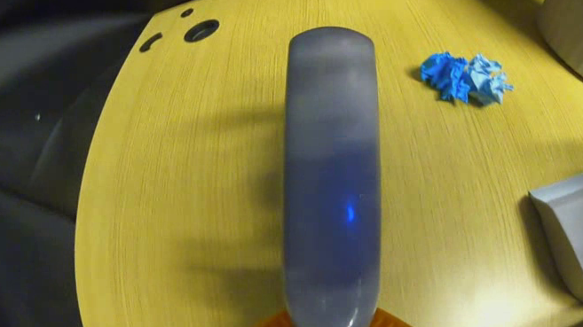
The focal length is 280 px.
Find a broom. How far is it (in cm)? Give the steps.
Location: (330, 190)
Opposite edges: (284, 259), (379, 259)
Size in the image = 379 − 284 = 95 px
Physical size ≈ 3.9 cm
Depth = focal length × physical size / size in the image = 280 × 3.9 / 95 = 11.5 cm
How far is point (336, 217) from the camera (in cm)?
10.9
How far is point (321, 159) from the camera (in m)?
0.112
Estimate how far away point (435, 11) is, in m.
0.307
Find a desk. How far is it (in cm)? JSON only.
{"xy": [190, 208], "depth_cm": 23.1}
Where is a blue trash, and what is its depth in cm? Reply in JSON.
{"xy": [466, 77], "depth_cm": 23.0}
